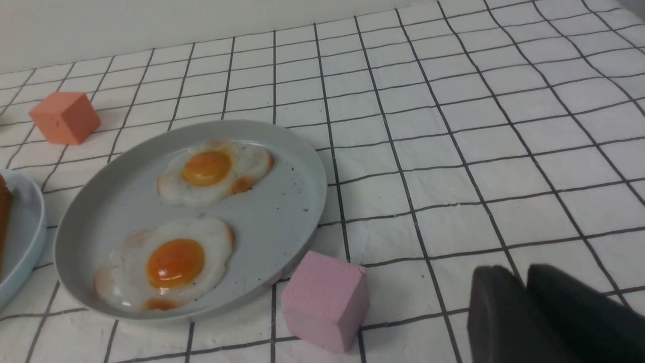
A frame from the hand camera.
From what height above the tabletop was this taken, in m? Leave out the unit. 0.230
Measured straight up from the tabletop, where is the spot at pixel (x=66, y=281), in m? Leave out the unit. 0.016
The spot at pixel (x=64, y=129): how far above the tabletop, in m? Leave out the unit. 0.018
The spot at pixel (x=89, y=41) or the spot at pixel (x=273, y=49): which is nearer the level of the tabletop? spot at pixel (x=273, y=49)
